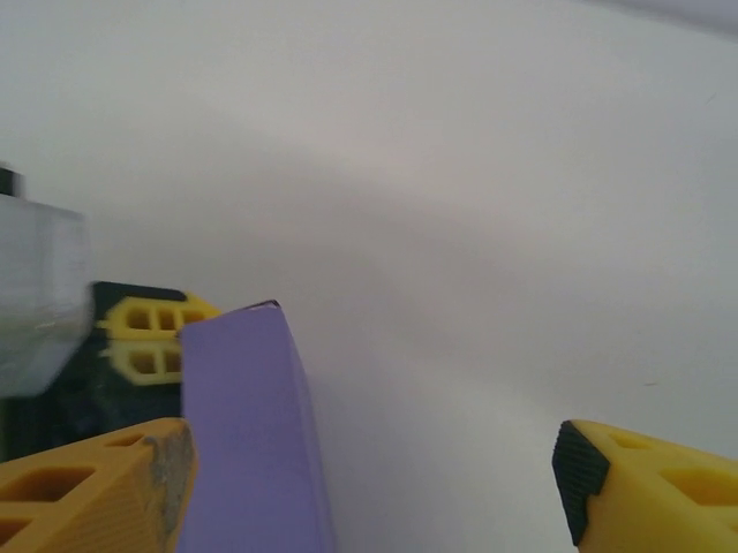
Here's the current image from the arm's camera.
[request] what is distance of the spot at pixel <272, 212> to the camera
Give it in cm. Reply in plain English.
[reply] I'd say 32.3 centimetres.
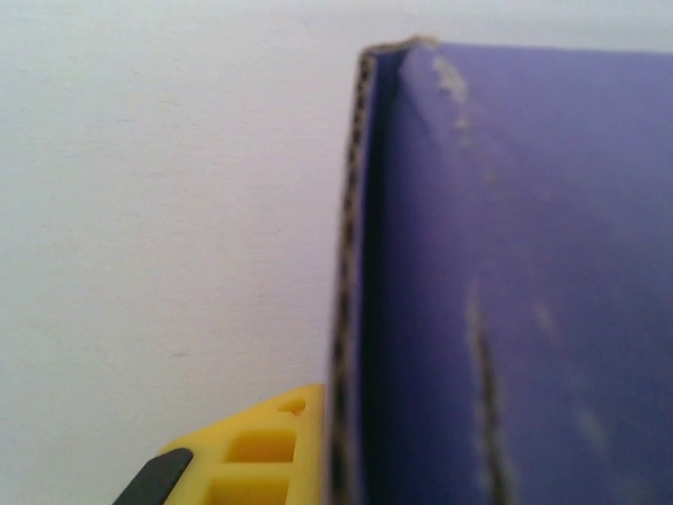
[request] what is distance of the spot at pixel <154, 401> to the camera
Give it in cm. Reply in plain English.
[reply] I'd say 10.8 centimetres.
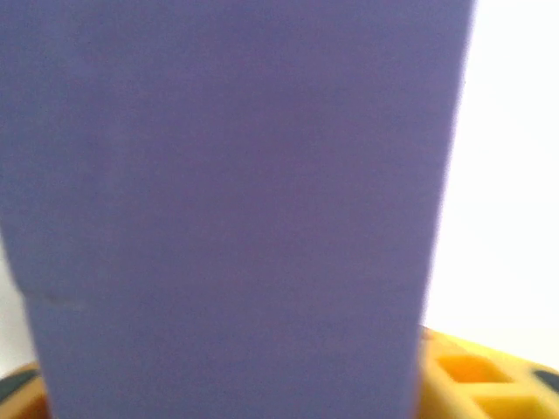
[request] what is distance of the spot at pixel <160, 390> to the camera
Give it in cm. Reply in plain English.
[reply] I'd say 5.5 centimetres.
